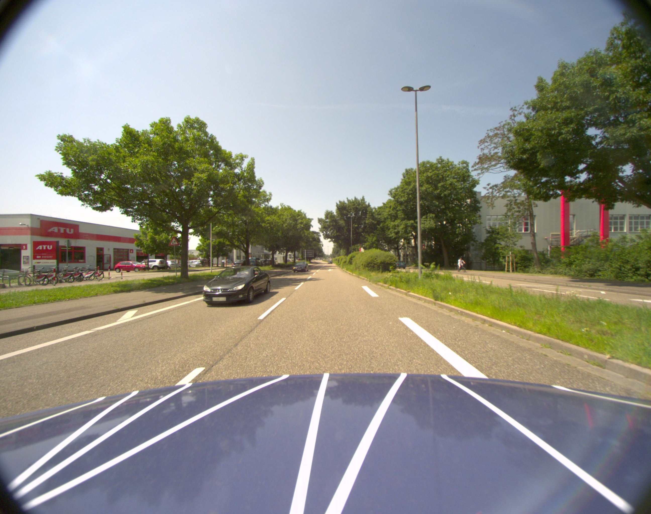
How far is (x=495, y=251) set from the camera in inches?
1240

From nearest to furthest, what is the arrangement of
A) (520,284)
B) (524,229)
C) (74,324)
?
(74,324)
(520,284)
(524,229)

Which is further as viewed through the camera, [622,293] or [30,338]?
[622,293]

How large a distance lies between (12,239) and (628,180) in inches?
2217

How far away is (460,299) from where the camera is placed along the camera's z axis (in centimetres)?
657

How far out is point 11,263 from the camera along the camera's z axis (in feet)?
97.8

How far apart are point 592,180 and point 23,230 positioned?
2084 inches

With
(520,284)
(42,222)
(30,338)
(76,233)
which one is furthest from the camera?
(76,233)

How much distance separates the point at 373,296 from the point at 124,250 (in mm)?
47439

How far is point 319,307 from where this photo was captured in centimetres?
778

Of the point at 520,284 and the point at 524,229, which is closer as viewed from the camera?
the point at 520,284

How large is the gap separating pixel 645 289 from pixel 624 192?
5506 mm

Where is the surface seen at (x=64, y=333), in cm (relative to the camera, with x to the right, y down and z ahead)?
(-673, 189, 587)

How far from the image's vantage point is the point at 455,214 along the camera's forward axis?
31.8 m

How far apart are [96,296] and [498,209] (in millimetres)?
51186

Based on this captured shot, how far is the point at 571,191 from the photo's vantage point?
13.8 meters

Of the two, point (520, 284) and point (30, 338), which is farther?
point (520, 284)

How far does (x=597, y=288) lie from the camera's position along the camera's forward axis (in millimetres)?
12233

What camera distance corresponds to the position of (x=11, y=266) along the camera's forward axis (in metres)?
29.8

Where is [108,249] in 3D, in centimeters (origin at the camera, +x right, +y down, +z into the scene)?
(-3471, -167, 3641)

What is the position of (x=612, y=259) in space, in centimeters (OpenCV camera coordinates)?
(2563, 2, 2048)

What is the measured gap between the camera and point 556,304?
5904 mm

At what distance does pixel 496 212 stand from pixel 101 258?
6627cm
